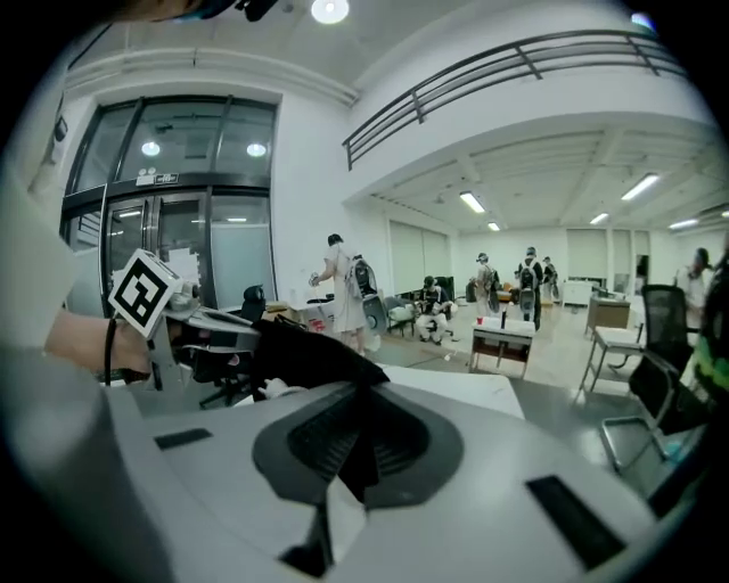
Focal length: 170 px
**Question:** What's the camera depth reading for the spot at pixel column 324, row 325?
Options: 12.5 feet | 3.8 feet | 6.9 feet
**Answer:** 6.9 feet

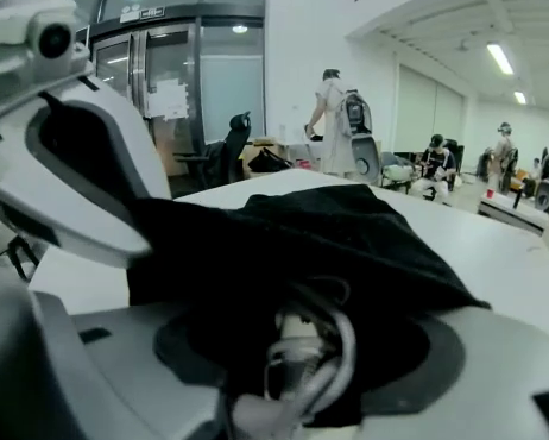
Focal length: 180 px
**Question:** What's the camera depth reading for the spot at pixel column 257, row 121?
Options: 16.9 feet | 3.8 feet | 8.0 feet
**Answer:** 8.0 feet

